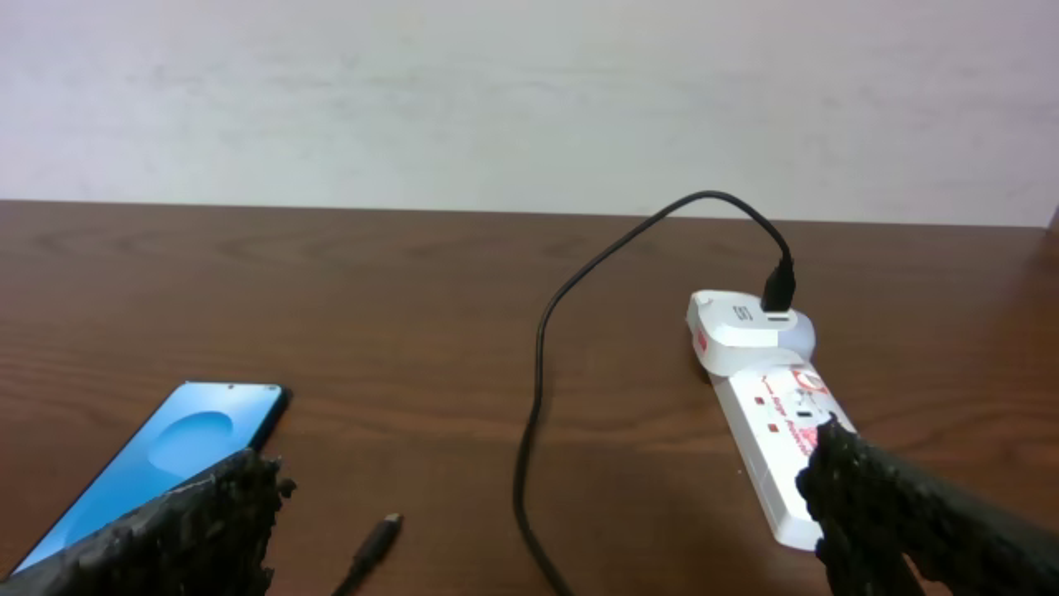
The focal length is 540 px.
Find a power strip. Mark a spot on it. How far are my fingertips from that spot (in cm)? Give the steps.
Where the fingertips would meet: pixel (523, 492), depth ≈ 9.5 cm
Power strip: pixel (755, 345), depth ≈ 32.7 cm
Ahead = object depth − fingertip depth = 32.7 − 9.5 = 23.2 cm
Right of the fingertips ≈ 14.1 cm
Down from the fingertips ≈ -0.5 cm
Total distance = √(ahead² + right² + down²) = √(23.2² + 14.1² + (-0.5)²) = 27.2 cm
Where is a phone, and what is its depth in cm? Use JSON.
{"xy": [215, 419], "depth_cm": 31.9}
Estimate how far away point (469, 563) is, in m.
0.252
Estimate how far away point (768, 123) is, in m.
0.553
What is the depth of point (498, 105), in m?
0.555
